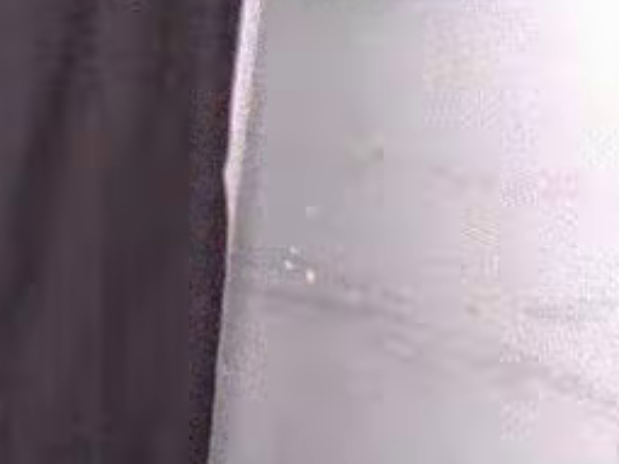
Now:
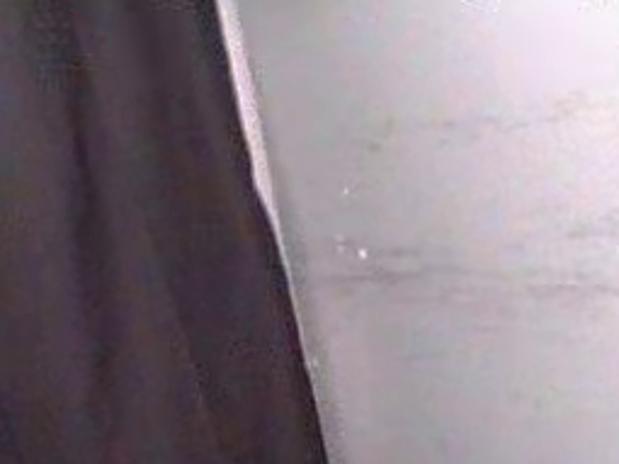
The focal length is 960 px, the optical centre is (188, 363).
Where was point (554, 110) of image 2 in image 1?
[548, 186]
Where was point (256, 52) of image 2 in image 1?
[267, 44]
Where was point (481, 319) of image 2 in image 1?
[408, 373]
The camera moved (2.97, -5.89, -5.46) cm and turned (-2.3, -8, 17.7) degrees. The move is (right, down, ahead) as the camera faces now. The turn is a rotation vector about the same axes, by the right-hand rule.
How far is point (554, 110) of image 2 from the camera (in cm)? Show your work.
In image 1: (548, 186)
Lens distortion: small
Corrected for the turn = (548, 186) rotated by (2.3, 8, -17.7) degrees = (629, 4)
Shift in y = 4 - 110 = -106 px
Pixels from centre = 4 - 363 = -359 px
Depth = (focal length * move down - pixels from centre * move ahead) / shift = (960 * (-5.89) - (-359) * (-5.46)) / (-106) = (-5654.4 - 1960.14) / (-106) = -7614.54 / (-106) = 71.8 cm
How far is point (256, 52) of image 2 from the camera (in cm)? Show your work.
In image 1: (267, 44)
Lens distortion: small
Corrected for the turn = (267, 44) rotated by (2.3, 8, -17.7) degrees = (294, -34)
Shift in y = -34 - 52 = -86 px
Pixels from centre = -34 - 363 = -397 px
Depth = (focal length * move down - pixels from centre * move ahead) / shift = (960 * (-5.89) - (-397) * (-5.46)) / (-86) = (-5654.4 - 2167.62) / (-86) = -7822.02 / (-86) = 91.0 cm
